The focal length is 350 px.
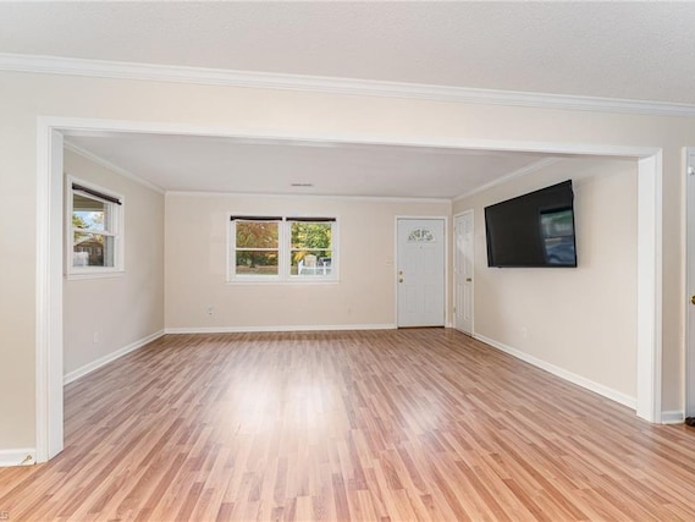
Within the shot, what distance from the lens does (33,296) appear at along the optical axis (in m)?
2.18

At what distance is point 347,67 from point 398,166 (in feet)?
7.42

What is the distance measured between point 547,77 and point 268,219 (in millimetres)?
4811

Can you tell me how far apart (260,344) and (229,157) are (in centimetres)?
280

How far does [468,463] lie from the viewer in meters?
2.18

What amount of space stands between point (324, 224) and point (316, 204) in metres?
0.39

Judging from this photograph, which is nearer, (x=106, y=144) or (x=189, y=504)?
(x=189, y=504)

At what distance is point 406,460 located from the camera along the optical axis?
222cm

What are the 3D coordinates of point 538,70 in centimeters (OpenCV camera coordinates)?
(122, -123, 224)

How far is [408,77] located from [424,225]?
176 inches

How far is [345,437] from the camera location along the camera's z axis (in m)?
2.51

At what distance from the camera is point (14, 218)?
7.10 ft

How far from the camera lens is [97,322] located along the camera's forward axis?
408 centimetres

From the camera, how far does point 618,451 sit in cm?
234

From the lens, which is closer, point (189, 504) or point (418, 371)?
point (189, 504)

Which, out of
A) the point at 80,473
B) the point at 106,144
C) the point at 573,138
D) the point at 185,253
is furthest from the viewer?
the point at 185,253

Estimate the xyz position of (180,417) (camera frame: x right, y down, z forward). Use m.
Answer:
(-1.36, 1.27, 2.82)

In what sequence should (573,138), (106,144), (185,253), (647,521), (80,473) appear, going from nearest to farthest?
(647,521), (80,473), (573,138), (106,144), (185,253)

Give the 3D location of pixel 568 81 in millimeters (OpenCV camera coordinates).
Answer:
(1509, -1226, 2384)

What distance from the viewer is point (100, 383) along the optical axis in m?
3.57

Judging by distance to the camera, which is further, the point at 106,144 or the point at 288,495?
the point at 106,144

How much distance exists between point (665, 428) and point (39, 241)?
182 inches

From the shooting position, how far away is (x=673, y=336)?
2.81 meters
